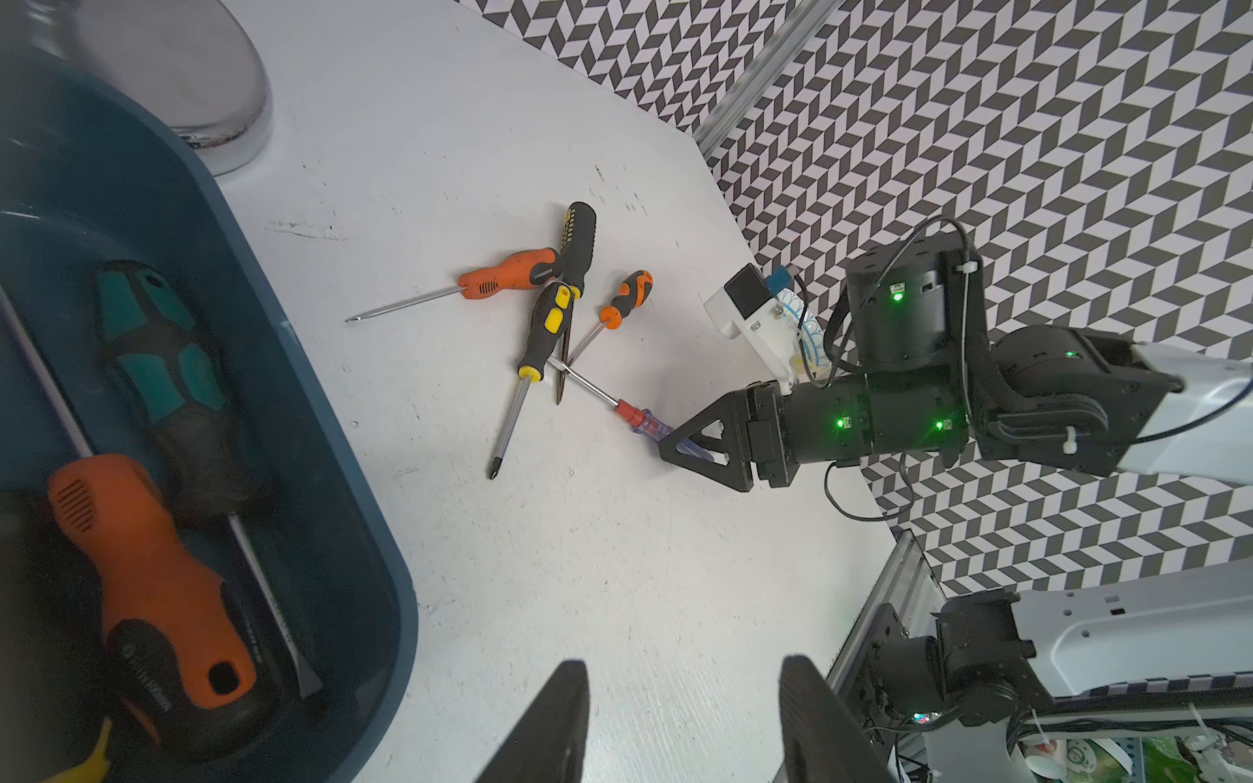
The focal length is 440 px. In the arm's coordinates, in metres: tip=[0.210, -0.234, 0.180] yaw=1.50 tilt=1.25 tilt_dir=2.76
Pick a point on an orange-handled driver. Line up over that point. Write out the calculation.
Orange-handled driver: pixel (148, 582)
Where the gripper would land: (410, 723)
Offset right in the picture ≈ -0.098 m
Offset up in the picture ≈ 0.028 m
Picture right, in the arm's axes = (cos(yaw), sin(yaw)) = (cos(1.50), sin(1.50)) = (0.071, 0.997)
Picture up, in the arm's axes = (-sin(yaw), cos(yaw)) = (-0.997, 0.071)
Move = offset right · picture right + offset up · picture up = -0.098 · (0.071, 0.997) + 0.028 · (-0.997, 0.071) = (-0.035, -0.096) m
Target = tip + move = (0.210, -0.234) + (-0.035, -0.096) = (0.175, -0.330) m
Distance to move = √((-0.035)² + (-0.096)²) = 0.102 m
Lined up before the move (within 0.02 m)? 0.102 ≥ 0.02, so no
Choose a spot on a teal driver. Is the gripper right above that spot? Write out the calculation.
Teal driver: pixel (161, 367)
Where the gripper would land: (410, 723)
Offset right in the picture ≈ -0.128 m
Offset up in the picture ≈ 0.093 m
Picture right, in the arm's axes = (cos(yaw), sin(yaw)) = (cos(1.50), sin(1.50)) = (0.071, 0.997)
Picture up, in the arm's axes = (-sin(yaw), cos(yaw)) = (-0.997, 0.071)
Move = offset right · picture right + offset up · picture up = -0.128 · (0.071, 0.997) + 0.093 · (-0.997, 0.071) = (-0.102, -0.121) m
Target = tip + move = (0.210, -0.234) + (-0.102, -0.121) = (0.108, -0.355) m
Distance to move = √((-0.102)² + (-0.121)²) = 0.158 m
Lined up (within 0.02 m)? 0.158 ≥ 0.02, so no
